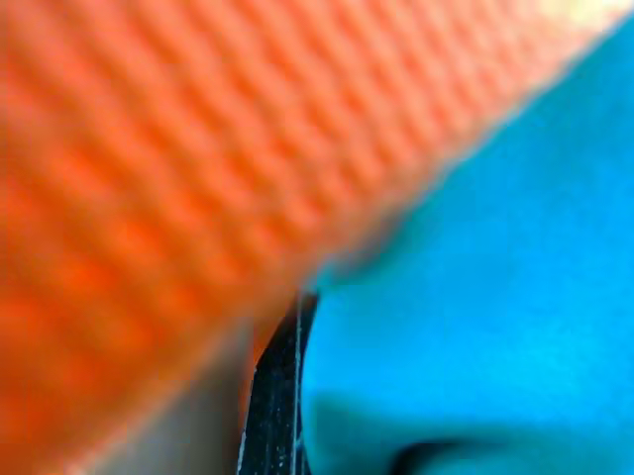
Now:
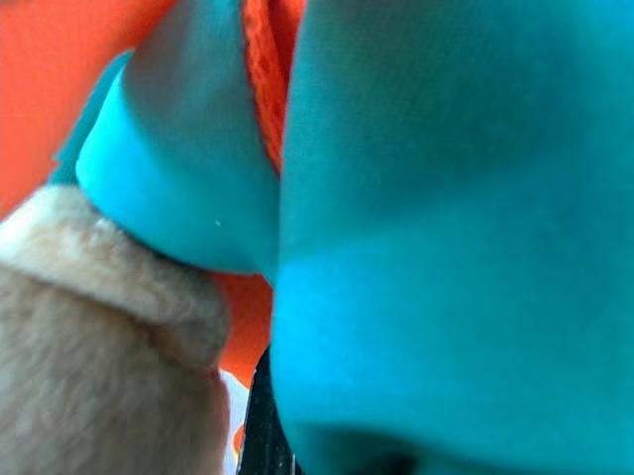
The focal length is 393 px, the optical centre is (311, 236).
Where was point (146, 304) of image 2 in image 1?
out of view
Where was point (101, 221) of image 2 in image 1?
out of view
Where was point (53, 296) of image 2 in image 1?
out of view
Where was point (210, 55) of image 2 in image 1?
out of view
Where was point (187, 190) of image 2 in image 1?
out of view
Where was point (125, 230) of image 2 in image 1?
out of view
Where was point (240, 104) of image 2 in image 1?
out of view
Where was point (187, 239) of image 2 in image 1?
out of view
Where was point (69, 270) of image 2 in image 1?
out of view
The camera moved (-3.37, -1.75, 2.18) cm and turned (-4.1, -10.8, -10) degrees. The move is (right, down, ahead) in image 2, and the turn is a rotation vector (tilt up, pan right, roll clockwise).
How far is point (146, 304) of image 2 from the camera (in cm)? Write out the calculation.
Match in image 1: out of view, so can't triangulate
Depth ≈ 6.3 cm
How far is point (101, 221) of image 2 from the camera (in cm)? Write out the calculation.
Match in image 1: out of view, so can't triangulate
Depth ≈ 6.3 cm
